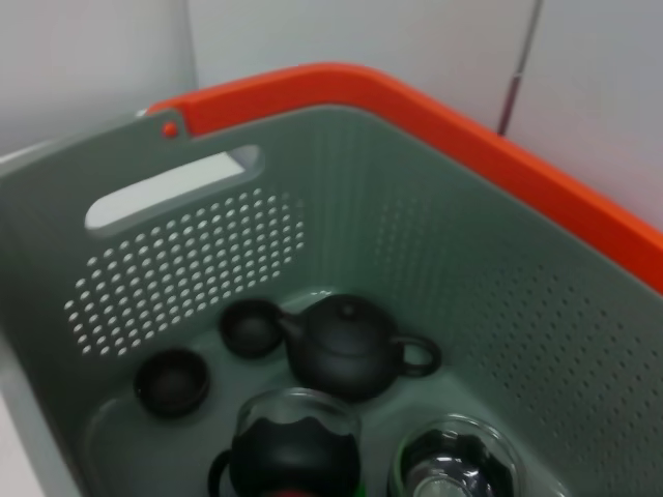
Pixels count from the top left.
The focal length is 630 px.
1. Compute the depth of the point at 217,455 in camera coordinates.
399 mm, roughly.
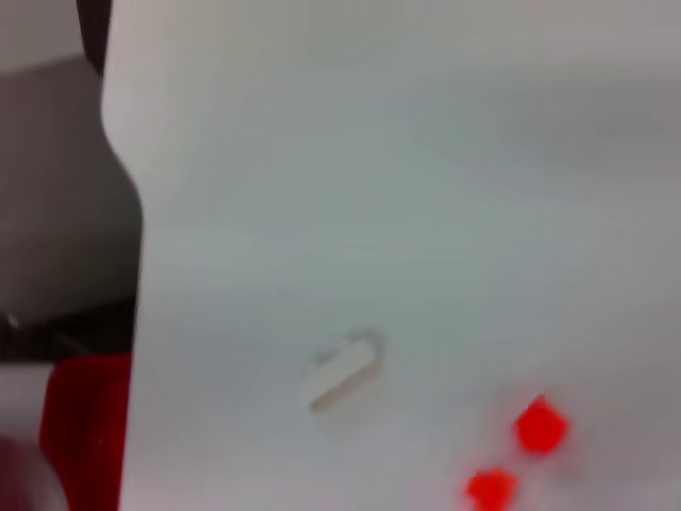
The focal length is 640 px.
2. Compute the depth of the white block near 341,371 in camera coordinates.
266 mm, roughly.
